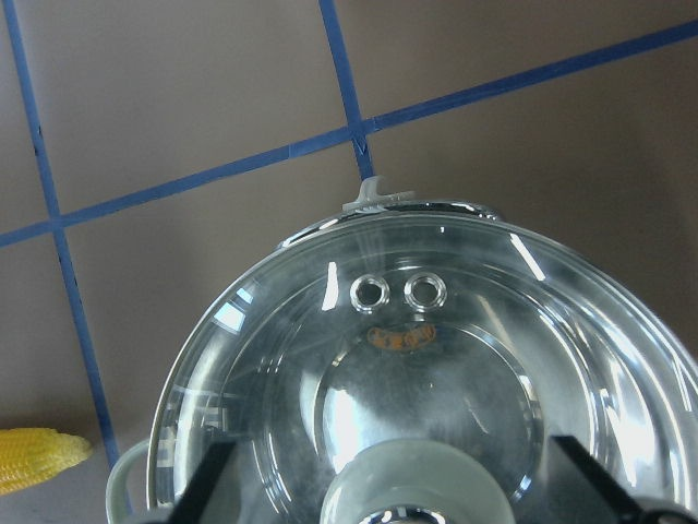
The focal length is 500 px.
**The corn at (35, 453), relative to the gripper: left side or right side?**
Left.

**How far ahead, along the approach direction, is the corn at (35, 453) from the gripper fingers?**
0.188m.

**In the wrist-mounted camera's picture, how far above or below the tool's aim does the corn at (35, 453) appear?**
Down: 0.094m.

